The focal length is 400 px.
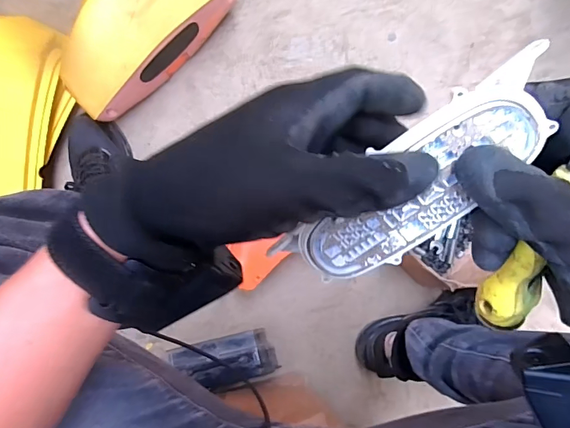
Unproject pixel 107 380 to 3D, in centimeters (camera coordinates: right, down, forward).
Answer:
(-13.3, 12.4, 28.3)

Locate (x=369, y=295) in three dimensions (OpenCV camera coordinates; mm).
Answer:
(138, 136, 677)

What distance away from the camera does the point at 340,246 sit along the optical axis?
0.702 ft

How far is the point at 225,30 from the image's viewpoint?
67.7cm

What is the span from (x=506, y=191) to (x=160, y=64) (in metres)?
0.558

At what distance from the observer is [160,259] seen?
0.590 ft

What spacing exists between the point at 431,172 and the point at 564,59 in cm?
67.2

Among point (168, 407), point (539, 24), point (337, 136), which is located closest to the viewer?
point (337, 136)

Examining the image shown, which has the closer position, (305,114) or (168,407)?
(305,114)

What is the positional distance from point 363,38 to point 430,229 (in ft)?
1.830

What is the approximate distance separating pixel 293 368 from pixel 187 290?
0.520 meters

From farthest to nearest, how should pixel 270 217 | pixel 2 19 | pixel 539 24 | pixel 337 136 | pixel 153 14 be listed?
pixel 539 24 → pixel 2 19 → pixel 153 14 → pixel 337 136 → pixel 270 217

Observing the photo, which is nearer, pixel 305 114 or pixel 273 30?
pixel 305 114

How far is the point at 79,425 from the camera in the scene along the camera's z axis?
0.873 ft

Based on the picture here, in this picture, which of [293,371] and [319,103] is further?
[293,371]

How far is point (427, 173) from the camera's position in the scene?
16.7 centimetres

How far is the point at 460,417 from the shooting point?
38.8 centimetres

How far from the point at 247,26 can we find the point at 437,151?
591 millimetres

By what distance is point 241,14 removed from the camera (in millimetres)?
678

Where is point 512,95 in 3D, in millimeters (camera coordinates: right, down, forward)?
(97, -51, 182)

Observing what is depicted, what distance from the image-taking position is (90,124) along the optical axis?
62.5 centimetres

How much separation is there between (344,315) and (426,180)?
0.558m

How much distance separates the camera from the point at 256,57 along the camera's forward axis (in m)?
0.684
